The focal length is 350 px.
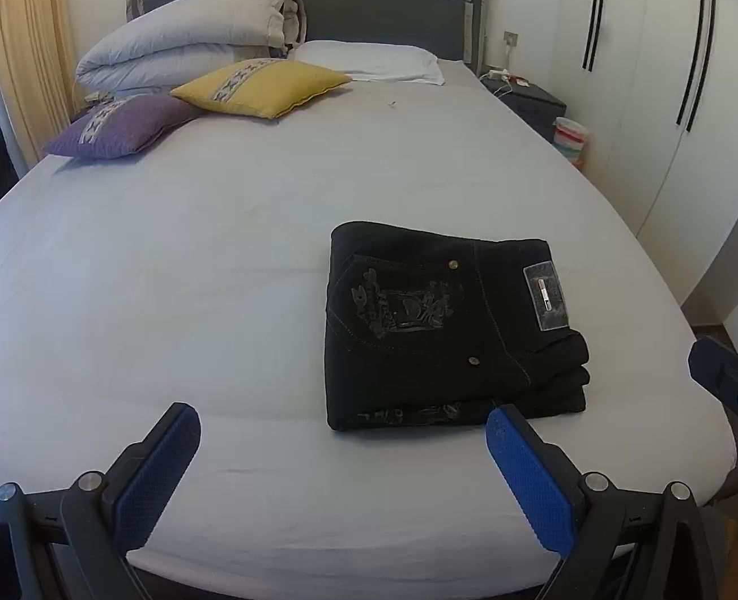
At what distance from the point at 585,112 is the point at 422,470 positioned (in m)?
2.235

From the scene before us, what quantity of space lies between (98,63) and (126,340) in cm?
156.2

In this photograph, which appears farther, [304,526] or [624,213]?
[624,213]

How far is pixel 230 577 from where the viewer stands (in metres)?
0.187

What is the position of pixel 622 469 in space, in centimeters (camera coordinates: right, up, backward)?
(26.2, -16.8, -25.3)

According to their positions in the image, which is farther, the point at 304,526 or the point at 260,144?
the point at 260,144

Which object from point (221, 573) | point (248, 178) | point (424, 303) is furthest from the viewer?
point (248, 178)

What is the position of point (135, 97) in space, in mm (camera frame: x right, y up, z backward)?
(-682, 620, -738)

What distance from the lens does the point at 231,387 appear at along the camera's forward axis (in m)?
0.304

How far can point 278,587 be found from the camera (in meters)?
0.187

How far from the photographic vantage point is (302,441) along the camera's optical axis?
27.5 centimetres

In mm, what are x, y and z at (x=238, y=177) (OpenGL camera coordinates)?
(-239, 230, -590)

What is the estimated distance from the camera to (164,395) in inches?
11.40

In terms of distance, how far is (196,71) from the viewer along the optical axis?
1.094 m

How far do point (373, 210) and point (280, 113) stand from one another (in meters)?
0.533

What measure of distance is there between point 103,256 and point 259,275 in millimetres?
285

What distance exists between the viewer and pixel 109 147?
0.647 metres

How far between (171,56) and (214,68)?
0.723ft

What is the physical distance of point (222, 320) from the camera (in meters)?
0.360

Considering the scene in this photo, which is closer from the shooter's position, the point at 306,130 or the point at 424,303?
the point at 424,303

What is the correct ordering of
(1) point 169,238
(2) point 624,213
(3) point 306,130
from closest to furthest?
(1) point 169,238, (3) point 306,130, (2) point 624,213

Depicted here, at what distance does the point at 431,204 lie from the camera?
546 millimetres

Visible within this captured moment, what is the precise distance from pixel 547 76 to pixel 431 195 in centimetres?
218.7
